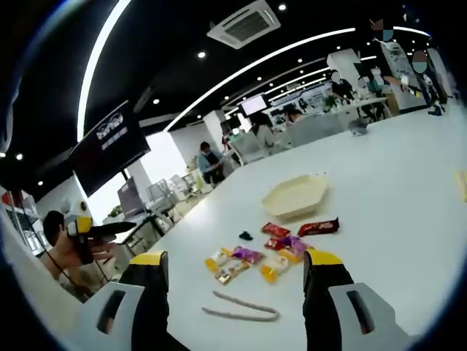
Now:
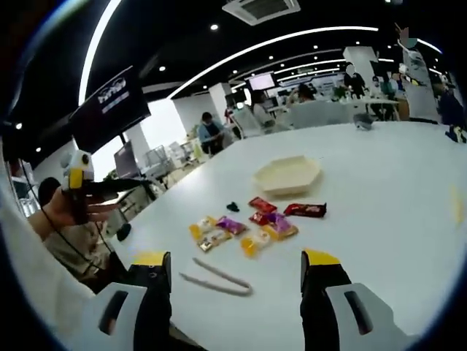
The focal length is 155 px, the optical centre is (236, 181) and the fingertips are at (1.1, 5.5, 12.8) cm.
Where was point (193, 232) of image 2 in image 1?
[209, 266]
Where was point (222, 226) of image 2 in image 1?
[238, 256]
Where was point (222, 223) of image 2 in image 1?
[238, 253]
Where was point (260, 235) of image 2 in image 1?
[277, 260]
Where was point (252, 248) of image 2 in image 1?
[273, 275]
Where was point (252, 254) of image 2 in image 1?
[274, 279]
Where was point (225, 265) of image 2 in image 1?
[247, 294]
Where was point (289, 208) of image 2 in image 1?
[302, 229]
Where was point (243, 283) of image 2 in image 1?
[268, 309]
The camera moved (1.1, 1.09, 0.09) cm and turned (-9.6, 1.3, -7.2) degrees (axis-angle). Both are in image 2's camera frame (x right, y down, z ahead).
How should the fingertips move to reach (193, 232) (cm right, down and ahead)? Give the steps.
In image 1: (209, 266)
Lens distortion: too large to triangulate
Estimated depth: about 35.5 cm
Right of the camera: about -10.4 cm
Down from the camera: about 12.6 cm
From the fingertips = (right, down, depth) - fingertips = (-10.4, 12.6, 35.5) - (1.1, 5.5, 12.8) = (-11.5, 7.1, 22.7) cm
If I closed now, would that point be between the fingertips? no
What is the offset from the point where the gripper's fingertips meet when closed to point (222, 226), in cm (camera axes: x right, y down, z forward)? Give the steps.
In image 1: (238, 256)
Lens distortion: small
Corrected for the turn = (238, 256) rotated by (9.6, -1.3, 7.2) degrees = (227, 226)
Parallax in x = 227 - 222 = 5 px, too small to triangulate
Estimated depth: about 34.6 cm
Right of the camera: about -3.1 cm
Down from the camera: about 10.3 cm
From the fingertips = (right, down, depth) - fingertips = (-3.1, 10.3, 34.6) - (1.1, 5.5, 12.8) = (-4.2, 4.8, 21.8) cm
If I closed now, would that point be between the fingertips? no
